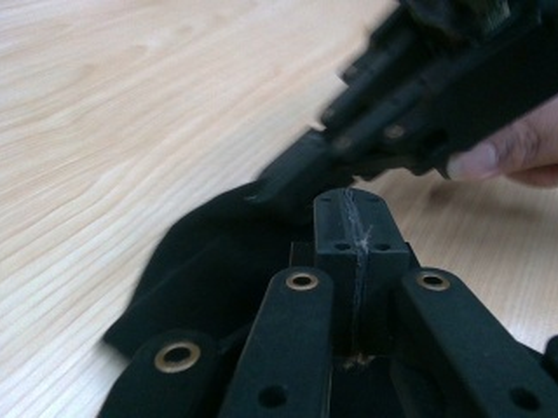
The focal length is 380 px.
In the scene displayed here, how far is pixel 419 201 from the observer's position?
0.696 feet

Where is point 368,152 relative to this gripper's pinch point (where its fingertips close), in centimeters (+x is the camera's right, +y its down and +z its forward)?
(1.4, -2.7, 2.6)

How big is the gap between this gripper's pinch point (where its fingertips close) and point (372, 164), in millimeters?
40

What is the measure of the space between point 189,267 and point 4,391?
72mm

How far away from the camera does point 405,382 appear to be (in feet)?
0.235

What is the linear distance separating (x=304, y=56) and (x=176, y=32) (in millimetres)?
105

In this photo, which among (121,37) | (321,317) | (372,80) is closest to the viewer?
(321,317)

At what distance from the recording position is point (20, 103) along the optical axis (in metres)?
0.237

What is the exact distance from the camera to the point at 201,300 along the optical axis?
0.145 m

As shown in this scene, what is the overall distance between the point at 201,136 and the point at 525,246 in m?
0.195

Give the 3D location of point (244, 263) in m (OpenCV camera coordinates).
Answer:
(-0.014, 0.023, 0.162)

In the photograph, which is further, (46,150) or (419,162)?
(46,150)

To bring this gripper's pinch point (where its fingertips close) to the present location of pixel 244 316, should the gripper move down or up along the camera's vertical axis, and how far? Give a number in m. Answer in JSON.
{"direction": "down", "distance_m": 0.035}

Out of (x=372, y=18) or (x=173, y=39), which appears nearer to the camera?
(x=173, y=39)

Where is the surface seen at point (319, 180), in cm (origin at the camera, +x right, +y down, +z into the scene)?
(1.6, -1.1, 14.6)

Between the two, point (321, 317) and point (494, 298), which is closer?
point (321, 317)

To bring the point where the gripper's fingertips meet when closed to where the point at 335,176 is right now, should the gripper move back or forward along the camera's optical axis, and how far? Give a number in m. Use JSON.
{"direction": "forward", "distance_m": 0.036}

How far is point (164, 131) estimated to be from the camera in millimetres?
232

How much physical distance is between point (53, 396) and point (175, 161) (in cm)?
12.3

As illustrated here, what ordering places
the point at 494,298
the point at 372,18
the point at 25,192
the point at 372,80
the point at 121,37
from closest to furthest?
the point at 372,80 → the point at 494,298 → the point at 25,192 → the point at 121,37 → the point at 372,18

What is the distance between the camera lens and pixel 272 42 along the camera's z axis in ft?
1.043

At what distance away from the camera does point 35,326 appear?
15.0cm

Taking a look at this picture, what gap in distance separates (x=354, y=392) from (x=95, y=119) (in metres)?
0.208

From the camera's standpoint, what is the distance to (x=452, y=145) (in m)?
0.127

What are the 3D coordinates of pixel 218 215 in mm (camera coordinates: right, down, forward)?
(-26, 3, 169)

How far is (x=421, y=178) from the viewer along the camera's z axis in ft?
0.738

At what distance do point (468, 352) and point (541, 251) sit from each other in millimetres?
182
